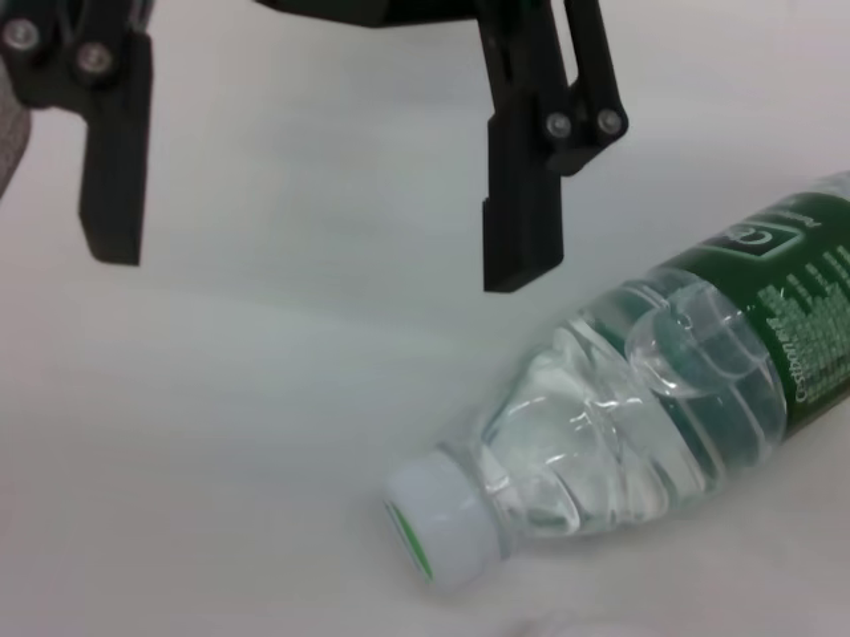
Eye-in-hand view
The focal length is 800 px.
> Given a maximum jaw aperture of 5 centimetres, is the cap @ (x=441, y=516) narrow enough to be grasped between the jaws? True or false?
True.
> State whether the cap @ (x=441, y=516) lies to the right or left of the bottle @ (x=671, y=385) as seen in the image.
Left.
> The bottle @ (x=671, y=385) doesn't move. Which direction in the frame, up or down, does the cap @ (x=441, y=516) have to travel to reach it?
Up.
